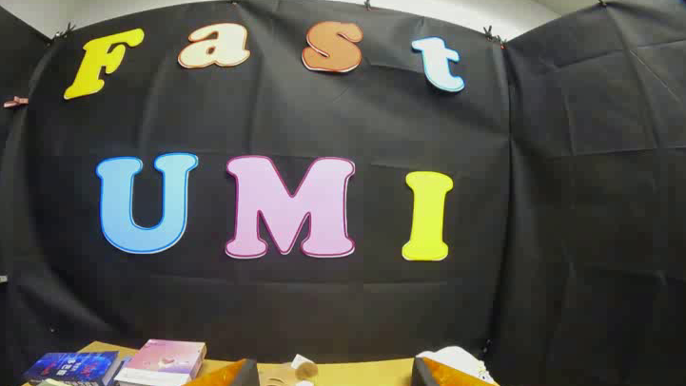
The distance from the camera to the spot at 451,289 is 91.3 cm.
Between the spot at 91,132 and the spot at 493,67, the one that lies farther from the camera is the spot at 493,67.
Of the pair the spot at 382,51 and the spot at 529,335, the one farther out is the spot at 382,51.
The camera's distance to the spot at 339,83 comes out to 94.6 cm.
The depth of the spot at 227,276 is 79.4 cm.
